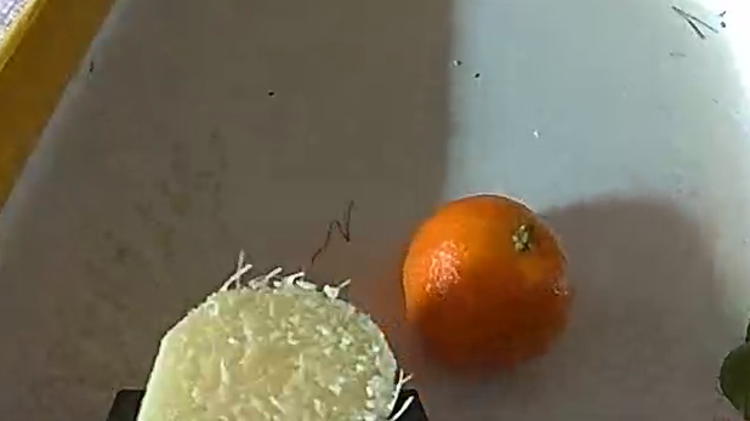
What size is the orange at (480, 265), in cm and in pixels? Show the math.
Physical size ≈ 3.6 cm
Opposite edges: (467, 196), (501, 366)
Size in pixels = √((501 − 467)² + (366 − 196)²) = 173 px
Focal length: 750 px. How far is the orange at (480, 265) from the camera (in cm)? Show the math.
Depth = focal length × physical size / size in pixels = 750 × 3.6 / 173 = 15.6 cm
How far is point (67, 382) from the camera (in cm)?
14.2
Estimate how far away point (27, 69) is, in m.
0.142
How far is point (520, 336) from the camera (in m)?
0.144
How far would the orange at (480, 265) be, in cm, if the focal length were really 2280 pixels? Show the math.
Depth = focal length × physical size / size in pixels = 2280 × 3.6 / 173 = 47.4 cm
